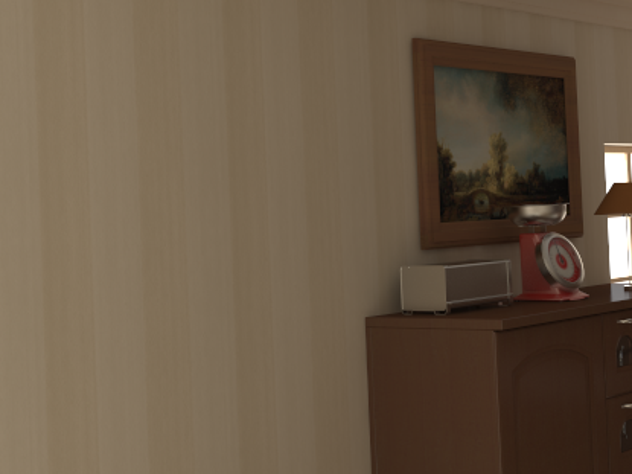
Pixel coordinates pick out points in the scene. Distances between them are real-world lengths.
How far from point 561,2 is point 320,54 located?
4.56ft

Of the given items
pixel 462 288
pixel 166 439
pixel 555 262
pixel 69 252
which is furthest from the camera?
pixel 555 262

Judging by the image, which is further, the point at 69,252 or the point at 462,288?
the point at 462,288

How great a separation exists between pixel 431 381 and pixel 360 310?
0.33 meters

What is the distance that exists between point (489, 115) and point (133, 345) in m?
1.72

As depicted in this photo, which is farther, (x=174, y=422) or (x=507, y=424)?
(x=507, y=424)

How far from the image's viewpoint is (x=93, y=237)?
339 centimetres

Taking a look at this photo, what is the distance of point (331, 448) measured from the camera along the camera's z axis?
4026 millimetres

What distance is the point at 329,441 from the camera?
402 cm

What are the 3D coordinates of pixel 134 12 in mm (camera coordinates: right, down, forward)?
(-464, -577, 3494)

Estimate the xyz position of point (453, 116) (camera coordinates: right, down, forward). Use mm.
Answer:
(458, -402, 4479)

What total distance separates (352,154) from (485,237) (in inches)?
27.1

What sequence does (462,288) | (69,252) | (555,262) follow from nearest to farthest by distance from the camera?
1. (69,252)
2. (462,288)
3. (555,262)

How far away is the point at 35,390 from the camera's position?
326 centimetres

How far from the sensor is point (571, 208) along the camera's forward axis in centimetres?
501

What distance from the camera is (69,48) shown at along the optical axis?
132 inches

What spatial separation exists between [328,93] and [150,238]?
32.4 inches

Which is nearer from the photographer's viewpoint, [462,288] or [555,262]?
[462,288]

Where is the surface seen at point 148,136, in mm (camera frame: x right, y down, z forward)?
(-430, -261, 3523)

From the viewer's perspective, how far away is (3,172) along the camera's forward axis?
3197mm

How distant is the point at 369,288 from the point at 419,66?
75 cm

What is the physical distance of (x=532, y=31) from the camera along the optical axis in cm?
489

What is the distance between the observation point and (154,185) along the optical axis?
139 inches
